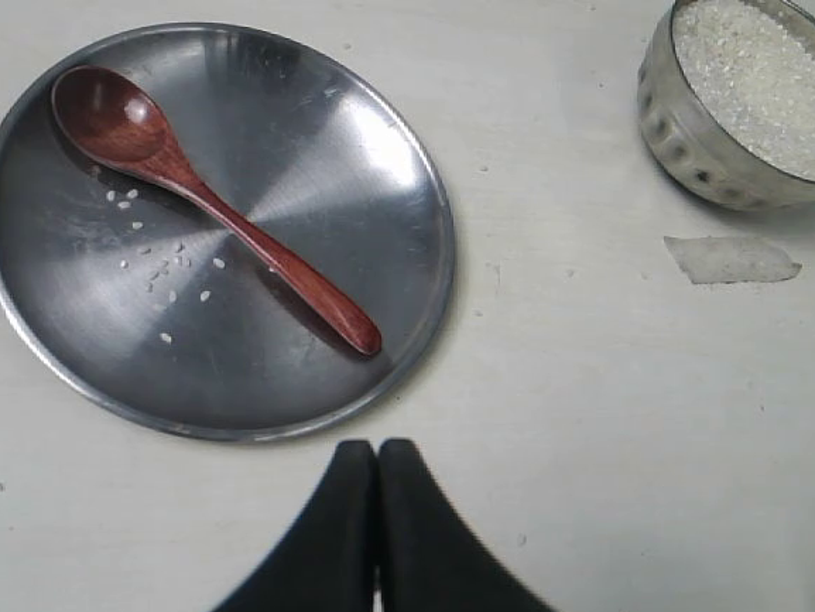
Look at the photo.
Tool tip up/down in camera frame to the spoon at x=108, y=116:
up
approach-axis distance from the gripper tips to the spoon at x=108, y=116:
21.1 cm
viewer distance to the steel plate at x=283, y=130:
33.3 cm
sideways alignment to the steel plate at x=283, y=130:
left 4.2 cm
the spoon at x=108, y=116 left/right from fingers:
left 11.4 cm
the steel plate at x=283, y=130 height off gripper centerline, wrist view:
up 3.4 cm
